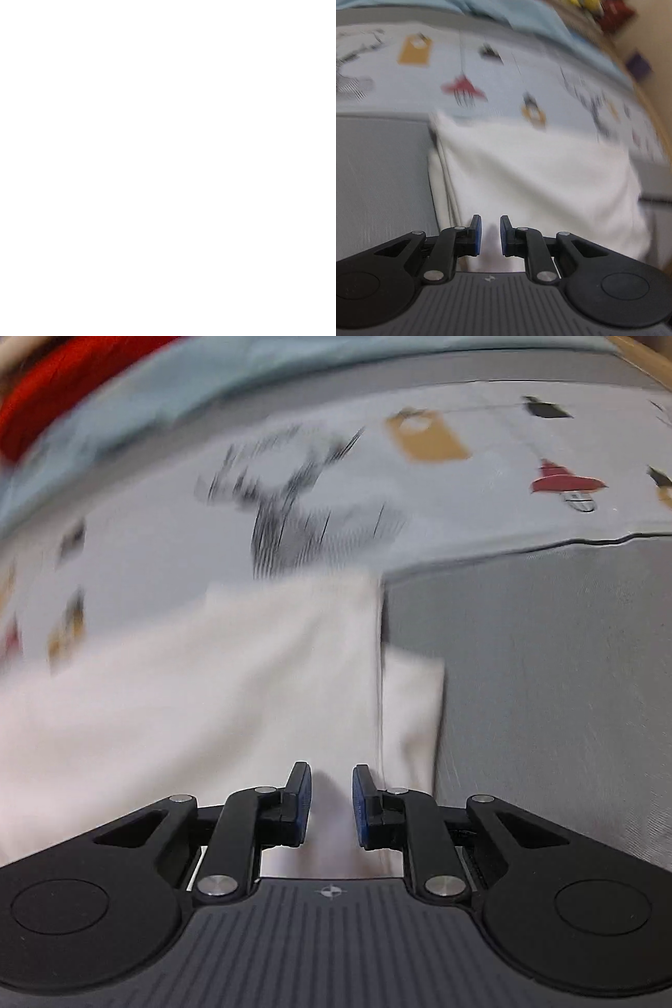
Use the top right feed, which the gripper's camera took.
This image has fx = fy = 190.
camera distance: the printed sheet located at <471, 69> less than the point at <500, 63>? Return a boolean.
true
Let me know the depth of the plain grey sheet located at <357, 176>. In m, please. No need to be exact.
about 0.17 m
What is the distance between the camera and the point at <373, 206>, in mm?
about 167 mm
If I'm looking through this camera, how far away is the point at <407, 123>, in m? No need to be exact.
about 0.23 m
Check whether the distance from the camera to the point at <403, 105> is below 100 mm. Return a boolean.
false
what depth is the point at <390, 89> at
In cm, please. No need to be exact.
about 24 cm
